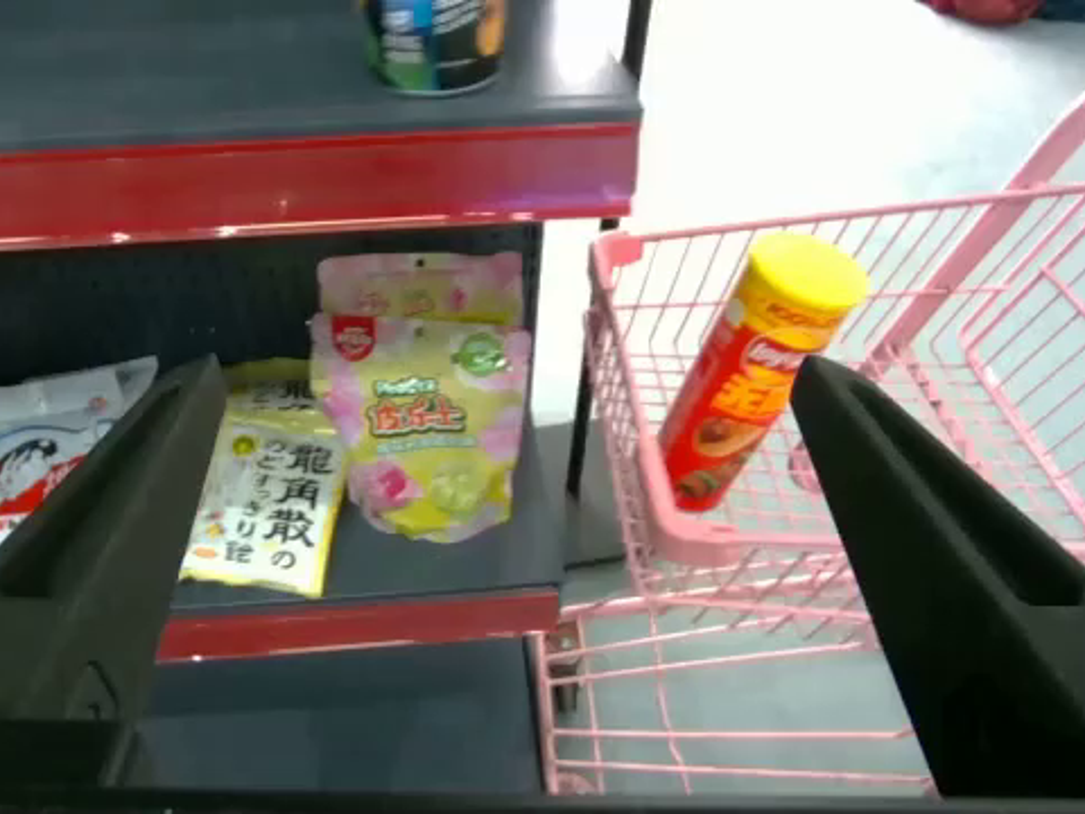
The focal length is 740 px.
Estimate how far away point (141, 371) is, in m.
0.79
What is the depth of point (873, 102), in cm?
246.4
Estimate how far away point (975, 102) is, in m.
2.46
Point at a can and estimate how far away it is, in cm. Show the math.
Location: (437, 37)
Opposite edges: (367, 47), (502, 47)
Size in pixels = 502 − 367 = 135 px
Real size ≈ 6.2 cm
Distance = focal length × real size / size in pixels = 740 × 6.2 / 135 = 34.0 cm
